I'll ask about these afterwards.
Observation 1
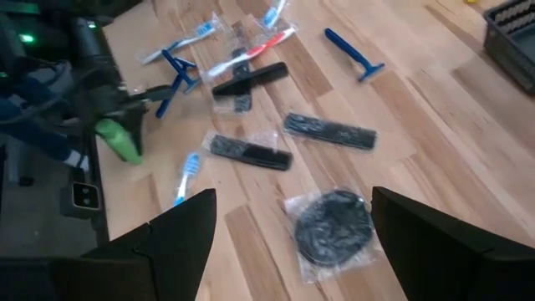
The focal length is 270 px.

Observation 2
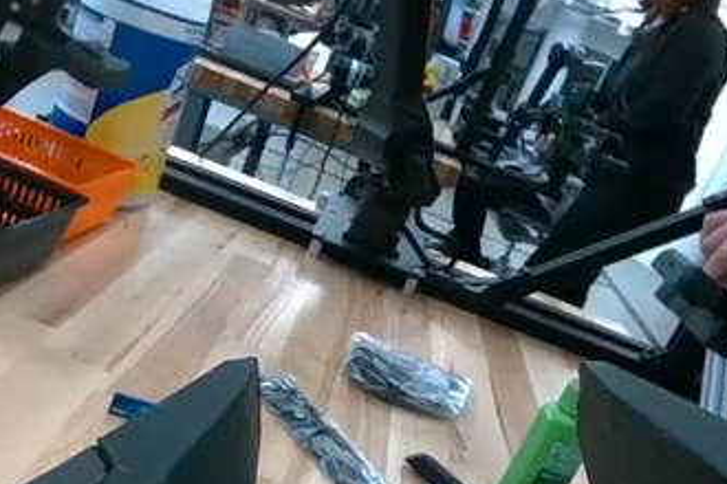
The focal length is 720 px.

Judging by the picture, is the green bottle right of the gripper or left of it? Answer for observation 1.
left
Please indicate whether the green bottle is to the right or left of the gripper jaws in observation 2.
right
